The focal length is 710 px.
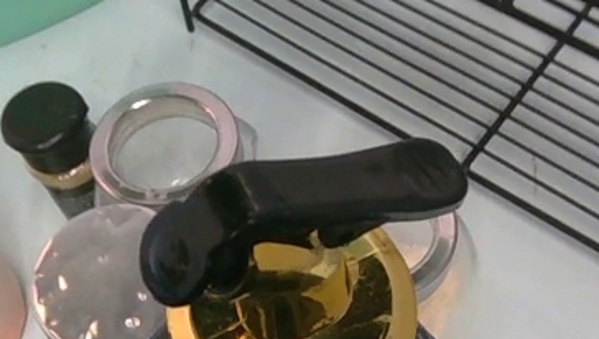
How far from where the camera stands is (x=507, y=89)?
0.45 metres

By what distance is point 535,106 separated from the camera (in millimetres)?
443

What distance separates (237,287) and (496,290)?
312mm

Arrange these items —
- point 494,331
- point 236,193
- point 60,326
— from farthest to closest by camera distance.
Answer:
point 494,331 → point 60,326 → point 236,193

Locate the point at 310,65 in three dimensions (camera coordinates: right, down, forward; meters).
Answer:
(0.007, -0.068, 0.473)

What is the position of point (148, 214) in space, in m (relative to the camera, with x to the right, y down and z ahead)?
(-0.053, 0.016, 0.247)

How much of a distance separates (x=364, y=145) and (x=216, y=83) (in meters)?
0.11

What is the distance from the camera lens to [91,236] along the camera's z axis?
0.25m

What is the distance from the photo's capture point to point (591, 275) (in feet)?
1.26

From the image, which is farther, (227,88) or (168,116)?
(227,88)

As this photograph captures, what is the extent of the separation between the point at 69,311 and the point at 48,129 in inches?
4.80

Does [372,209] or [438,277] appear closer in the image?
[372,209]

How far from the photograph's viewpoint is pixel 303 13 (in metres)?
0.50

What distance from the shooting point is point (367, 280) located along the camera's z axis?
107mm

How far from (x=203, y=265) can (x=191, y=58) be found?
408mm

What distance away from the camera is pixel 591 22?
0.47 meters

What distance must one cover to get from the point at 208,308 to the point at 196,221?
0.02 meters

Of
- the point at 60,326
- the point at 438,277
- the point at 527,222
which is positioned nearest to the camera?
the point at 60,326

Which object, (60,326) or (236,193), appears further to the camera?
(60,326)

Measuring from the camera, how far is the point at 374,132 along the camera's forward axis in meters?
0.44

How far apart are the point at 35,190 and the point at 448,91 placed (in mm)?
264

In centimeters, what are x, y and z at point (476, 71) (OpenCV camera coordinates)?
(11.3, -6.2, 46.1)

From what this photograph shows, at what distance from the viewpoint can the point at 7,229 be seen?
1.381 ft
